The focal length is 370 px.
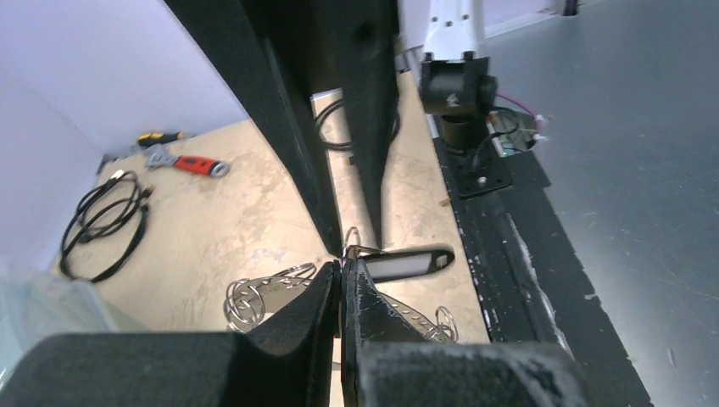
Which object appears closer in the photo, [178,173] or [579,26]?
[579,26]

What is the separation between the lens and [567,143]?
1.581ft

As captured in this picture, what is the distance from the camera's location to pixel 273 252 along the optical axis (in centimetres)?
52.1

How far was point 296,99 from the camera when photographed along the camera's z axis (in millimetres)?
118

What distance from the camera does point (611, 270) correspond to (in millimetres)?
372

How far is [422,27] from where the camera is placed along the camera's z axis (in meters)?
0.696

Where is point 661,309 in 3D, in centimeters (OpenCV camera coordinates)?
(27.9, 9.6, 33.8)

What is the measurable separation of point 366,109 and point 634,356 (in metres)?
0.358

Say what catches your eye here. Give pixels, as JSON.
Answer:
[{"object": "keyring", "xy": [255, 297]}, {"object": "black-tagged key", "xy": [414, 264]}]

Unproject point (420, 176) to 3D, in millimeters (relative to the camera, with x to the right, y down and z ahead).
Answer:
(81, -43, 528)

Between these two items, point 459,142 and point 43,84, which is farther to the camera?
point 43,84

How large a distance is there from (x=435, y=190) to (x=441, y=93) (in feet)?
0.450

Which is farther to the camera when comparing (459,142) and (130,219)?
(130,219)

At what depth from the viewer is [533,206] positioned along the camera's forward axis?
1.447 ft

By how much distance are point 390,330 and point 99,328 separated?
0.405 metres

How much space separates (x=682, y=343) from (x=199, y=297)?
54.8 cm

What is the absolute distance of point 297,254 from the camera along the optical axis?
0.506 metres

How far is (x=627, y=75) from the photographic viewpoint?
0.523 meters
